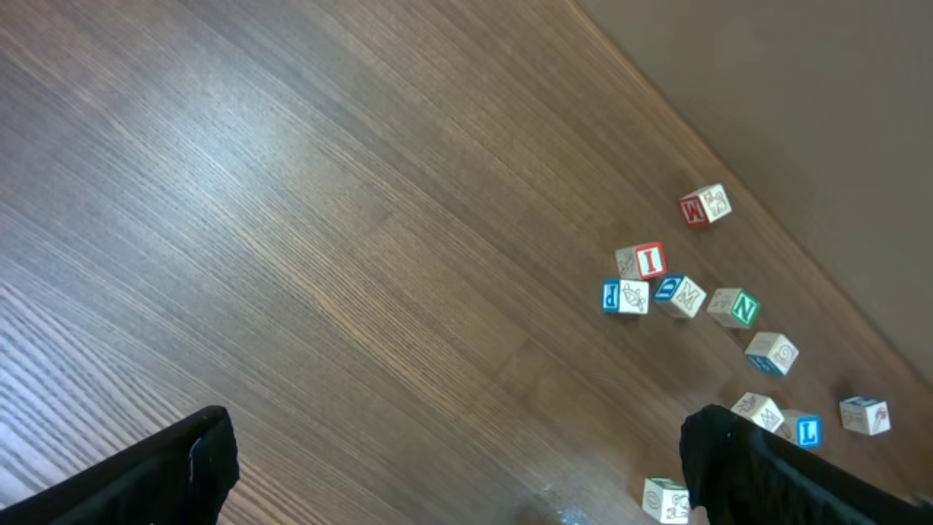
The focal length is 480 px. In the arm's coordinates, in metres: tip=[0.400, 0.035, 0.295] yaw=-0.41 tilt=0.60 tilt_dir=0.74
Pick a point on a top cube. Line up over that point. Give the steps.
Top cube: at (704, 204)
Spot straight below the gripper: (366, 334)
Error right in the picture ≈ 0.317 m
Error up in the picture ≈ 0.125 m
Picture right, in the arm's axes = (cos(yaw), sin(yaw)) = (cos(-0.41), sin(-0.41)) = (0.917, -0.399)
Picture up, in the arm's axes = (-sin(yaw), cos(yaw)) = (0.399, 0.917)
Move = error right × picture right + error up × picture up = 0.317 × (0.917, -0.399) + 0.125 × (0.399, 0.917) = (0.341, -0.012) m
New position = tip + move = (0.400, 0.035) + (0.341, -0.012) = (0.741, 0.023) m
Distance to move = √(0.341² + (-0.012)²) = 0.341 m
Lined up to begin with (within 0.02 m)? 0.341 ≥ 0.02, so no
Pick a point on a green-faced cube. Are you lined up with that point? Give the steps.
Green-faced cube: at (734, 308)
Spot straight below the gripper: (366, 334)
Error right in the picture ≈ 0.348 m
Error up in the picture ≈ 0.024 m
Picture right, in the arm's axes = (cos(yaw), sin(yaw)) = (cos(-0.41), sin(-0.41)) = (0.917, -0.399)
Picture up, in the arm's axes = (-sin(yaw), cos(yaw)) = (0.399, 0.917)
Move = error right × picture right + error up × picture up = 0.348 × (0.917, -0.399) + 0.024 × (0.399, 0.917) = (0.329, -0.117) m
New position = tip + move = (0.400, 0.035) + (0.329, -0.117) = (0.729, -0.082) m
Distance to move = √(0.329² + (-0.117)²) = 0.349 m
Lined up (within 0.02 m)? 0.349 ≥ 0.02, so no
